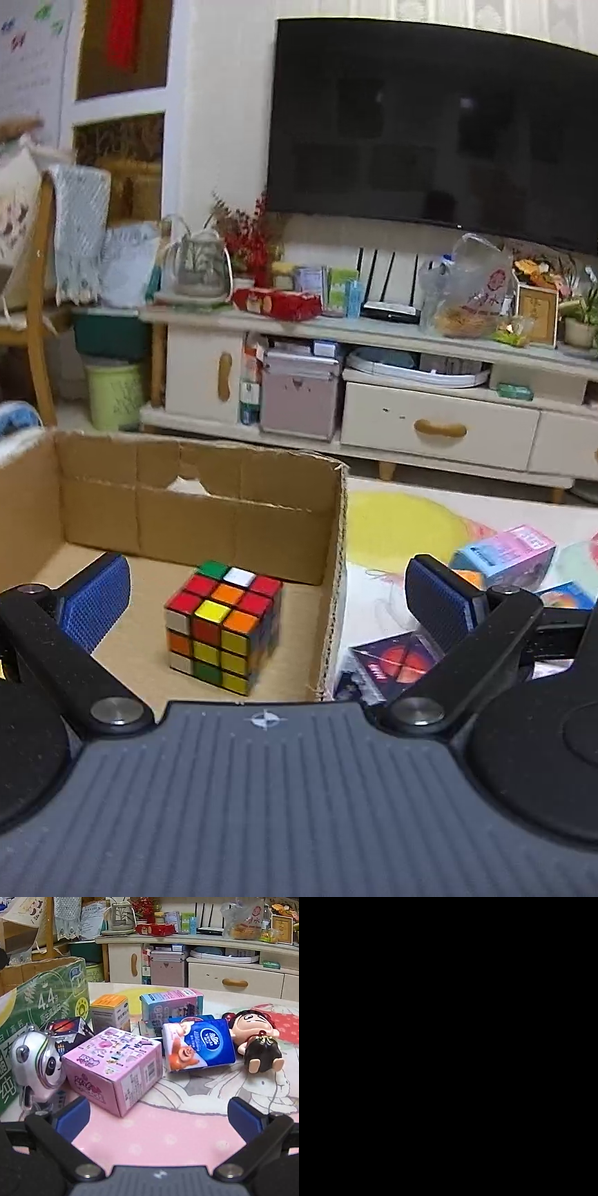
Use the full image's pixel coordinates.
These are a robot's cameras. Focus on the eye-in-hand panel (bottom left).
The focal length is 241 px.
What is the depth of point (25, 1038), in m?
0.171
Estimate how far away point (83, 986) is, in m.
0.325
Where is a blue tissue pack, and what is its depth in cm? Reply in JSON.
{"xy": [198, 1045], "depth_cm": 23.6}
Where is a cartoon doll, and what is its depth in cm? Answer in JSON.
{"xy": [256, 1037], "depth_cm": 22.6}
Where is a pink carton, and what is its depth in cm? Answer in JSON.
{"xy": [116, 1067], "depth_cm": 18.9}
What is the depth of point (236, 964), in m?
1.167
